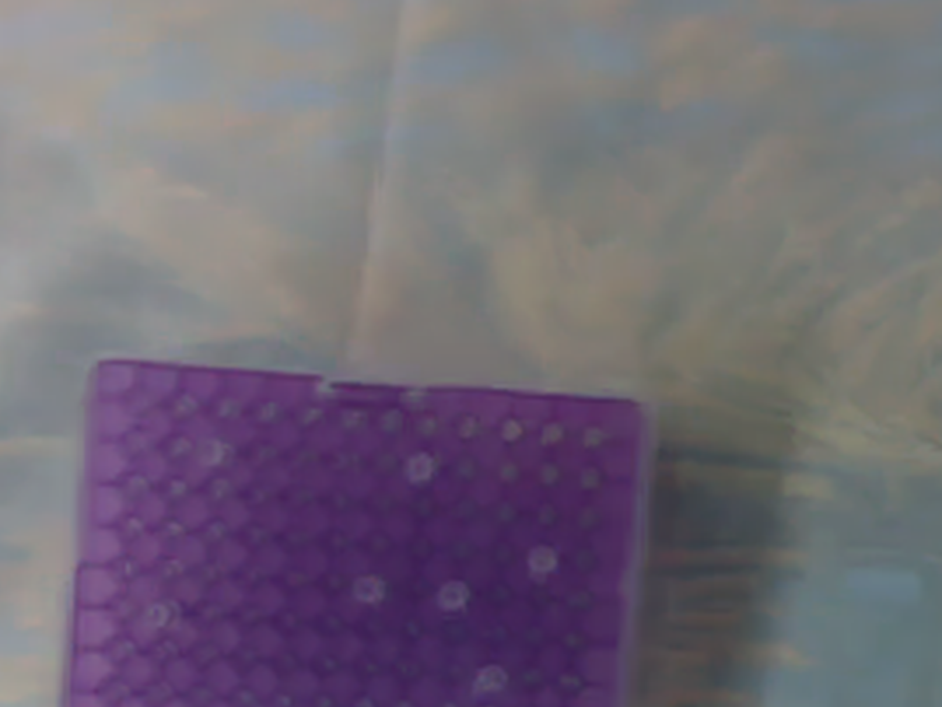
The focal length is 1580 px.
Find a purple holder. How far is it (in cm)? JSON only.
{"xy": [355, 586], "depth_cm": 33.6}
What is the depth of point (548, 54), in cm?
37.4
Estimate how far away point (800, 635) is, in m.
0.382
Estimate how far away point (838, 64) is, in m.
0.375
